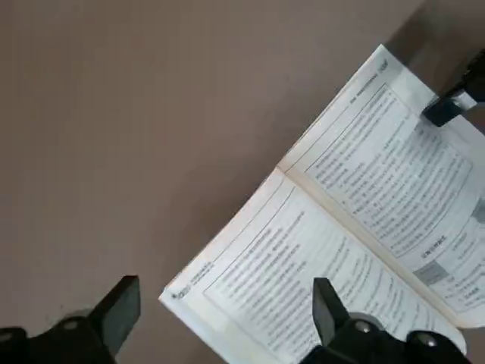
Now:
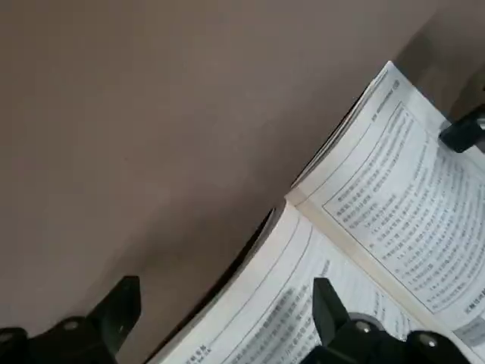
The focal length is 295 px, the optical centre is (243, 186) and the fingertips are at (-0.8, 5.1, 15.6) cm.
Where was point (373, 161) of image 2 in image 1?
[345, 137]
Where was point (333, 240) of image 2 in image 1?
[313, 196]
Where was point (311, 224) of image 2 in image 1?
[295, 184]
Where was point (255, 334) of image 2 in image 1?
[243, 257]
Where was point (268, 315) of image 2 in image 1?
[253, 246]
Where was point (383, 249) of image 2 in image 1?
[353, 205]
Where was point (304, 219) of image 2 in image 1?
[288, 181]
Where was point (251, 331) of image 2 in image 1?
[241, 254]
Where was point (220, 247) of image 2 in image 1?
[226, 202]
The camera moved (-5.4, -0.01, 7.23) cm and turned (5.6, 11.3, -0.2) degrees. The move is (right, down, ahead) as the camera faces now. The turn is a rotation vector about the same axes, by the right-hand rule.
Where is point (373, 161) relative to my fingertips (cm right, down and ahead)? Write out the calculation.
Match in image 1: (345, 137)
Lens distortion: small
Corrected for the turn = (345, 137) rotated by (-5.6, -11.3, 0.2) degrees = (283, 168)
Shift in x = 283 - 373 = -90 px
Pixels from centre = 283 - 243 = 40 px
Depth = (focal length * move right - pixels from centre * move ahead) / shift = (295 * (-5.4) - 40 * 7.23) / (-90) = (-1593 - 289.2) / (-90) = -1882.2 / (-90) = 20.9 cm
Right of the camera = (x - centre x) * depth / focal length = (373 - 243) * 20.9 / 295 = 9.2 cm
Down from the camera = (y - centre y) * depth / focal length = (161 - 186) * 20.9 / 295 = -1.8 cm
Offset = (right, down, depth) - fingertips = (9.2, -1.8, 20.9) - (-0.8, 5.1, 15.6) = (10.0, -6.9, 5.3) cm
Is that point where the fingertips would close? no
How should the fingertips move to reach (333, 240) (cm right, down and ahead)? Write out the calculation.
Match in image 1: (313, 196)
Lens distortion: small
Corrected for the turn = (313, 196) rotated by (-5.6, -11.3, 0.2) degrees = (254, 225)
Shift in x = 254 - 333 = -79 px
Pixels from centre = 254 - 243 = 11 px
Depth = (focal length * move right - pixels from centre * move ahead) / shift = (295 * (-5.4) - 11 * 7.23) / (-79) = (-1593 - 79.53) / (-79) = -1672.53 / (-79) = 21.2 cm
Right of the camera = (x - centre x) * depth / focal length = (333 - 243) * 21.2 / 295 = 6.5 cm
Down from the camera = (y - centre y) * depth / focal length = (240 - 186) * 21.2 / 295 = 3.9 cm
Offset = (right, down, depth) - fingertips = (6.5, 3.9, 21.2) - (-0.8, 5.1, 15.6) = (7.3, -1.2, 5.6) cm
Is that point where the fingertips would close? no
